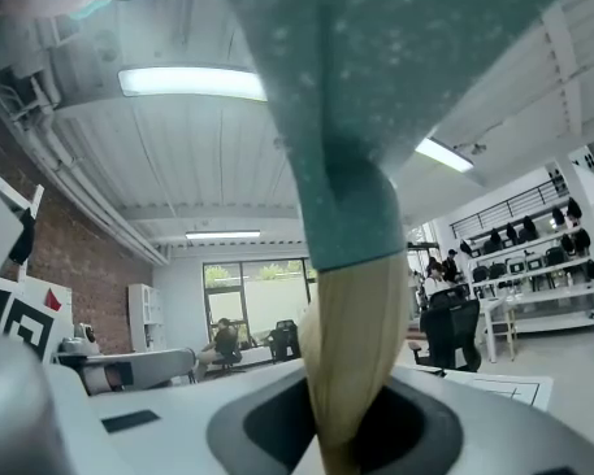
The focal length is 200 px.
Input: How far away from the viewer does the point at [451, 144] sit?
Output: 1.994 metres
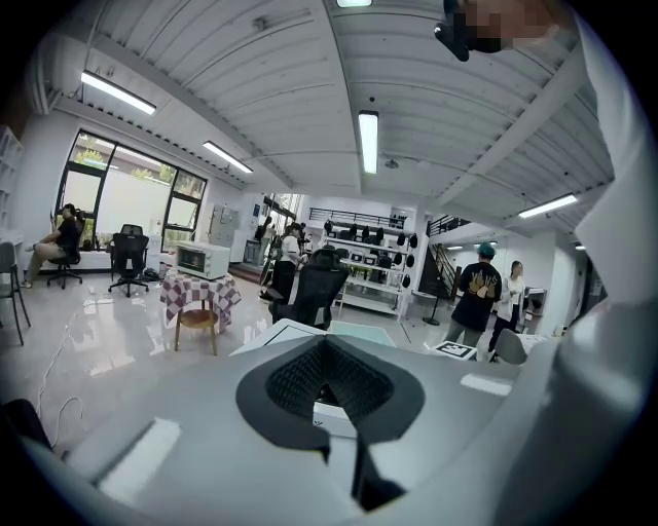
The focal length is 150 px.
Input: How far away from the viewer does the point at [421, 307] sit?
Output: 3.384 metres
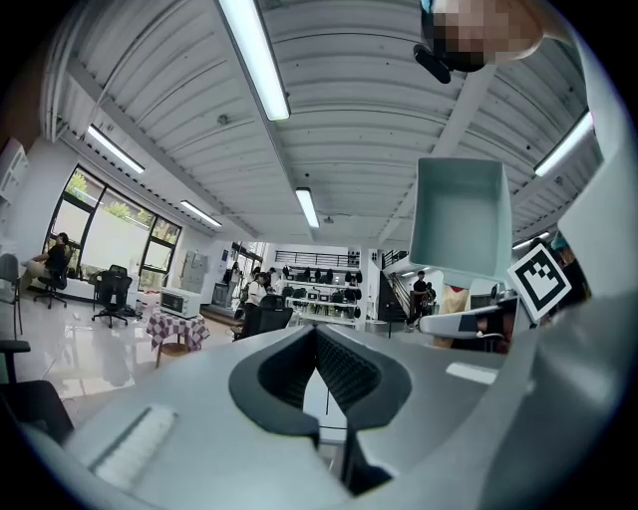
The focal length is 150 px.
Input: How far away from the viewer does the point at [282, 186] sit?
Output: 2.484 metres
